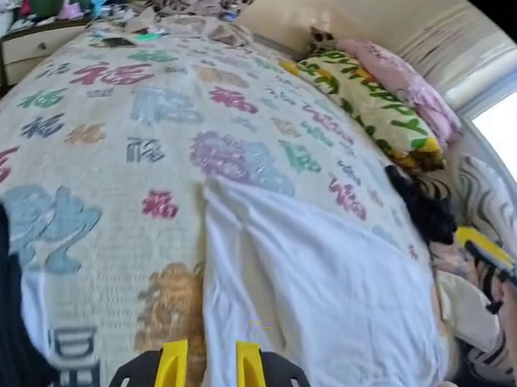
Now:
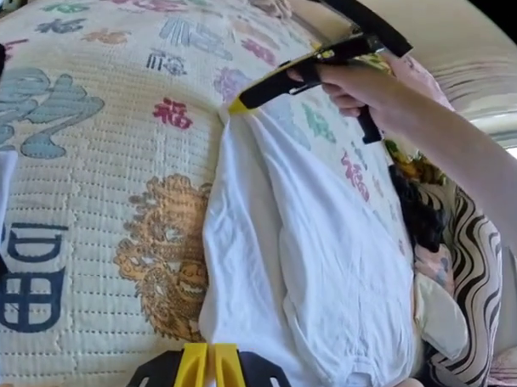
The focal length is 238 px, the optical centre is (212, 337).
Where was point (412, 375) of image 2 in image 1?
[448, 378]
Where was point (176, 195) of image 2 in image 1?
[175, 282]
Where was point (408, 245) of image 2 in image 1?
[422, 245]
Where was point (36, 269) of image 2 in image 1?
[79, 364]
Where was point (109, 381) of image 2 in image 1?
out of view
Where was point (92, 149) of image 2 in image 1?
[100, 259]
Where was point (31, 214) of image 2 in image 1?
[66, 322]
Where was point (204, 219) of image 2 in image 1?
[202, 300]
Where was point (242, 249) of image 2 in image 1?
[239, 317]
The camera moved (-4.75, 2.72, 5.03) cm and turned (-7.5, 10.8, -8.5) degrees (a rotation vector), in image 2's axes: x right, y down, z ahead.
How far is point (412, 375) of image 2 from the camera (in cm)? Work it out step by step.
In image 1: (448, 378)
Lens distortion: too large to triangulate
Depth by eye ≈ 65.5 cm
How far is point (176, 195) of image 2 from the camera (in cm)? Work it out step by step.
In image 1: (175, 282)
Lens distortion: too large to triangulate
Depth by eye ≈ 20.5 cm
